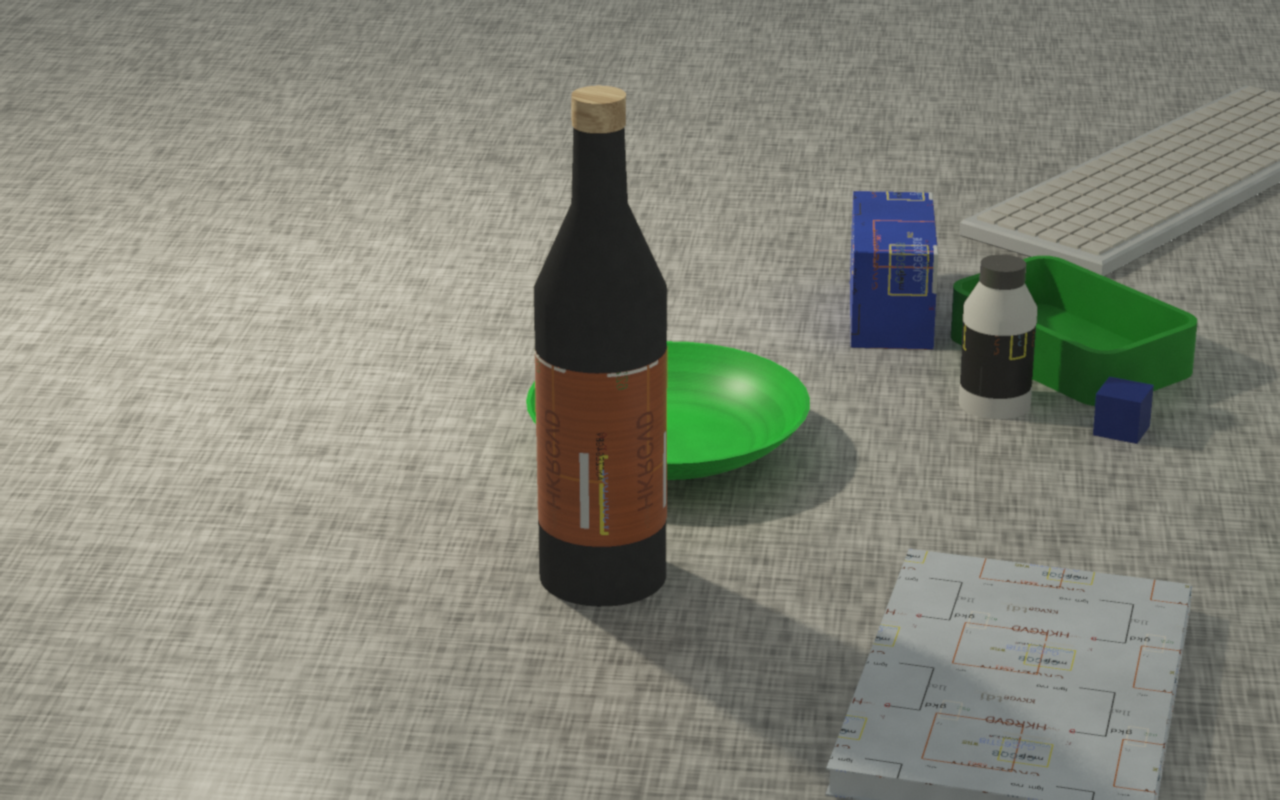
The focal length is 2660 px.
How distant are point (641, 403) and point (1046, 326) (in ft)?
1.641

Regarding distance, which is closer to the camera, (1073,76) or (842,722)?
(842,722)

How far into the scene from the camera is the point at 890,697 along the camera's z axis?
4.698 feet

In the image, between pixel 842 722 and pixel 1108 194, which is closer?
pixel 842 722

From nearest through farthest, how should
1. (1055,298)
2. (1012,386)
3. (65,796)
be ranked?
(65,796) < (1012,386) < (1055,298)

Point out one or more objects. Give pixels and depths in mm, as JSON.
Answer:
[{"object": "tray", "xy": [1097, 327], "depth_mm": 1908}, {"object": "box", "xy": [893, 270], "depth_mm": 1855}]

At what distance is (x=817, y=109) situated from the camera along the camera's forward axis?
7.685 feet

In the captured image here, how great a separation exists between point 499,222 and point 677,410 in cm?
37.6

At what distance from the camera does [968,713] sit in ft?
4.650

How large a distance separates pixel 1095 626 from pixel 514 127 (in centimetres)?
95.3

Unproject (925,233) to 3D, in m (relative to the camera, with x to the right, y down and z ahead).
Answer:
(0.202, -0.118, 1.881)

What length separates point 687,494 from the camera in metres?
1.682

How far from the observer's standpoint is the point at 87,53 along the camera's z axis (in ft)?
8.163

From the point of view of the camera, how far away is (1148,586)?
1.541 metres

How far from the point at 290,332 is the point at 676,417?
313 mm

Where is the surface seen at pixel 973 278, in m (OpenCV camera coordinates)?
(0.238, -0.087, 1.896)

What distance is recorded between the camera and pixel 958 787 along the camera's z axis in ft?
4.443

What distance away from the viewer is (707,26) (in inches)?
100.78
